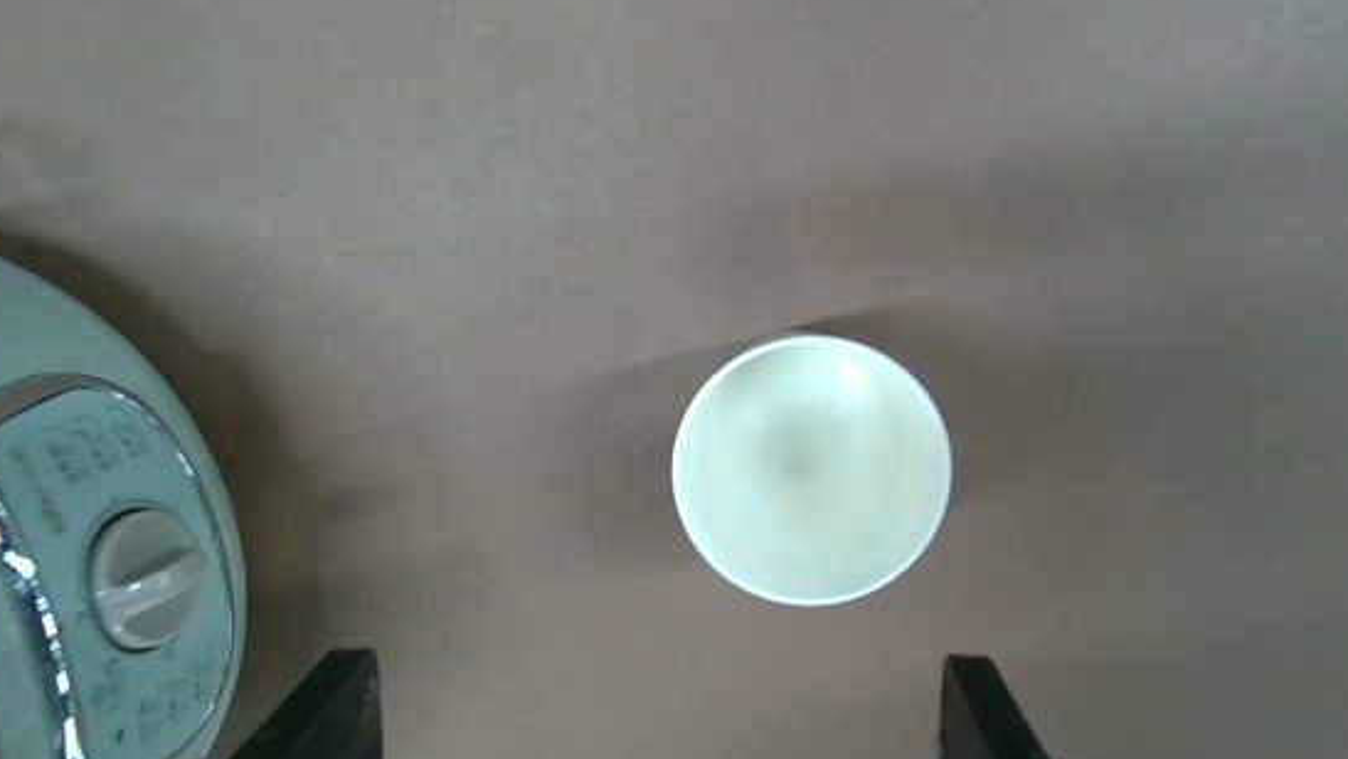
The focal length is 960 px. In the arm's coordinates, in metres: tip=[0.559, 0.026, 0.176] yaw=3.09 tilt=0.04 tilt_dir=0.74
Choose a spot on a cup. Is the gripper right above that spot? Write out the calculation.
Cup: at (814, 457)
Going straight down, the gripper lands at: (695, 520)
Error right in the picture: about 0.038 m
Error up in the picture: about 0.000 m
Picture right, in the arm's axes = (cos(yaw), sin(yaw)) = (cos(3.09), sin(3.09)) = (-0.999, 0.052)
Picture up, in the arm's axes = (-sin(yaw), cos(yaw)) = (-0.052, -0.999)
Move = error right * picture right + error up * picture up = 0.038 * (-0.999, 0.052) + 0.000 * (-0.052, -0.999) = (-0.038, 0.002) m
New position = tip + move = (0.559, 0.026) + (-0.038, 0.002) = (0.521, 0.028) m
Distance to move = sqrt((-0.038)^2 + 0.002^2) = 0.038 m
Lined up (within 0.02 m)? 0.038 >= 0.02, so no
